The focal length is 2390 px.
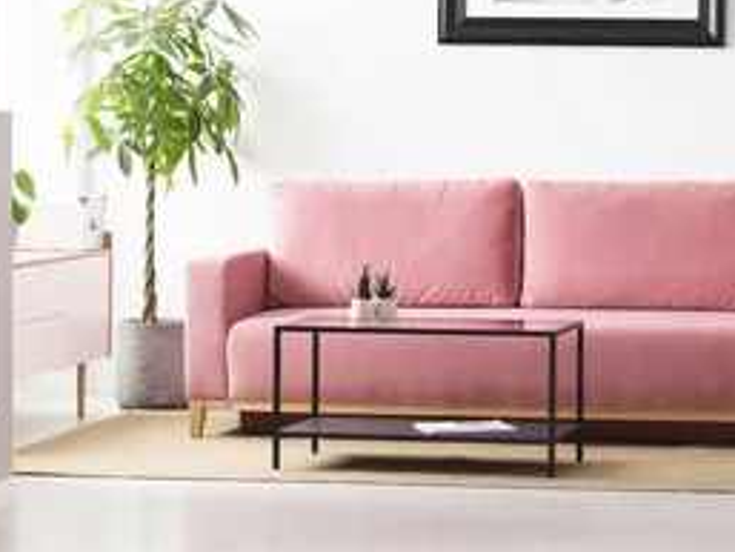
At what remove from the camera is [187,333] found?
26.4ft

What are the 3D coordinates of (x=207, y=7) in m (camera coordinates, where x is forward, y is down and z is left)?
(8.73, -0.98, 0.58)

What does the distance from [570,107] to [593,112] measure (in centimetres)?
9

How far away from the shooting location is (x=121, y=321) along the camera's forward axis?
8923 mm

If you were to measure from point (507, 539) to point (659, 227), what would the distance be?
7.99 feet

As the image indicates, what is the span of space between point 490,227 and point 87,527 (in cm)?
258

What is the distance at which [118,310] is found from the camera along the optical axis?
9388 mm

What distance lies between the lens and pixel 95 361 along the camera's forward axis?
921cm

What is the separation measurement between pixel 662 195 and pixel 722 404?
975 mm

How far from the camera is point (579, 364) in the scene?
286 inches

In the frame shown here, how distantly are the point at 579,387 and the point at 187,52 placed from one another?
7.47 feet

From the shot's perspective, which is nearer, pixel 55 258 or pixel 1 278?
pixel 1 278

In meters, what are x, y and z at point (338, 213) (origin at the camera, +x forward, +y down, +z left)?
(8.48, -0.22, 0.10)

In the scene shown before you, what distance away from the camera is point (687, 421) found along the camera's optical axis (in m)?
7.84

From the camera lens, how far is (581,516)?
6.42 m

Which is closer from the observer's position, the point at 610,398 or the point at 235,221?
the point at 610,398

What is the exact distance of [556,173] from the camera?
8.92 meters

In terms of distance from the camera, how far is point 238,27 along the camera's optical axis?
348 inches

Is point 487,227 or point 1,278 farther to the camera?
point 487,227

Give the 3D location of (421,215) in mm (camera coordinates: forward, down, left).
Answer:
(8429, -212, -192)

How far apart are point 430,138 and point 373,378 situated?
1.49 m
